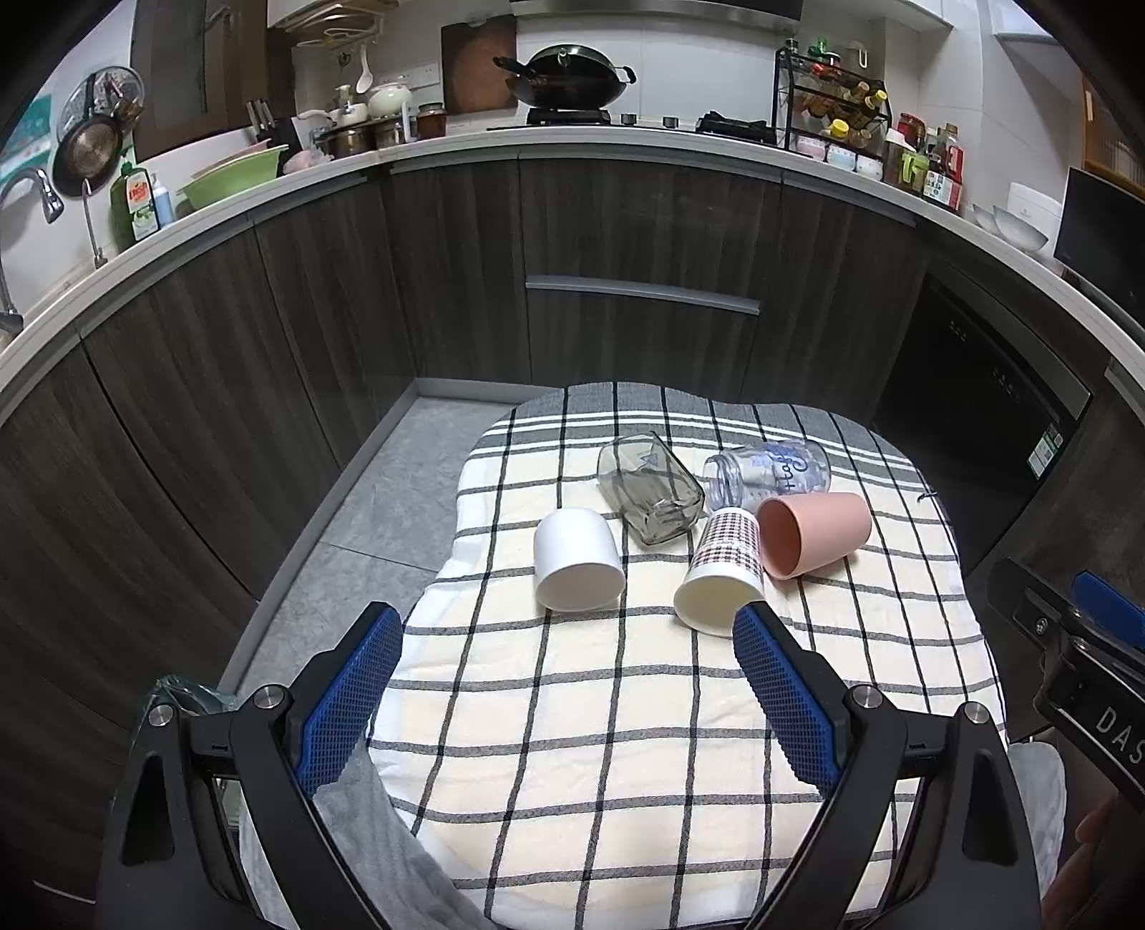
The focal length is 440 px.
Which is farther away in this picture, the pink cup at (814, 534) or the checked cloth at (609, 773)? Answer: the pink cup
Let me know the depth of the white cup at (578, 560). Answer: around 30.9 cm
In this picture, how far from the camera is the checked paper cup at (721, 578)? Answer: around 29.7 cm
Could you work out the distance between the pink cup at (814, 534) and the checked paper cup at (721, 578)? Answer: around 10.6 cm
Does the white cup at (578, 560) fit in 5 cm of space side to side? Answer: nope
